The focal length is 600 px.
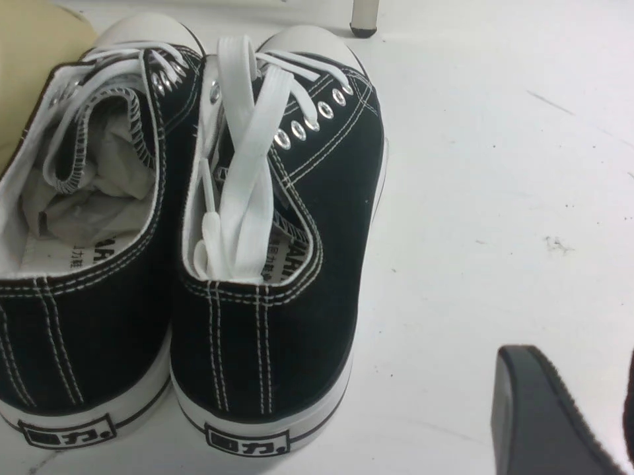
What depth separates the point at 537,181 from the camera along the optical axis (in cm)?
35.4

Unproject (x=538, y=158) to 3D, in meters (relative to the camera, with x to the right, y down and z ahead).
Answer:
(0.138, -0.049, 0.371)

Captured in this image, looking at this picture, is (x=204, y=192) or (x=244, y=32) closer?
(x=204, y=192)

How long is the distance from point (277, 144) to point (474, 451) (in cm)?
14.3

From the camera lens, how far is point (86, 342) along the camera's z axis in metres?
0.19

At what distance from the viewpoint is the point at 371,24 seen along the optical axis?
48.2 cm

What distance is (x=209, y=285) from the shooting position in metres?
0.17

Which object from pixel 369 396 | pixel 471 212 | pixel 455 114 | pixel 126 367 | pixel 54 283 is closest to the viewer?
pixel 54 283

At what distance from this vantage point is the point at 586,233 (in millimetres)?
320

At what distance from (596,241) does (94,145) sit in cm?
25.2

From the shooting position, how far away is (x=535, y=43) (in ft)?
1.62

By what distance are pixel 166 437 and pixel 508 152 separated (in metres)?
0.27

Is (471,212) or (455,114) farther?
(455,114)

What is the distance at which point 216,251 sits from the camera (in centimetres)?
22.3

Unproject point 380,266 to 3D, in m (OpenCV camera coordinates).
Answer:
(0.032, 0.014, 0.297)

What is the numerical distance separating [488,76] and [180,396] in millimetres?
345

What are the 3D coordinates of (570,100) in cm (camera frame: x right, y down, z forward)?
(18.2, -9.9, 42.8)

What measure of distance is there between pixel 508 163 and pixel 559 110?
84 mm

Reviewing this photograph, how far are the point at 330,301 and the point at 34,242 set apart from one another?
13.1 centimetres

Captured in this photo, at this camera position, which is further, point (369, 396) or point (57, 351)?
point (369, 396)

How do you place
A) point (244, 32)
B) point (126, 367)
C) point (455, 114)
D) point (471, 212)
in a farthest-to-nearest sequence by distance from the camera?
point (244, 32)
point (455, 114)
point (471, 212)
point (126, 367)

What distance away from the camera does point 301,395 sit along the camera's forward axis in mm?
199

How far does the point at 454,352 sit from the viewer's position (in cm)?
25.9
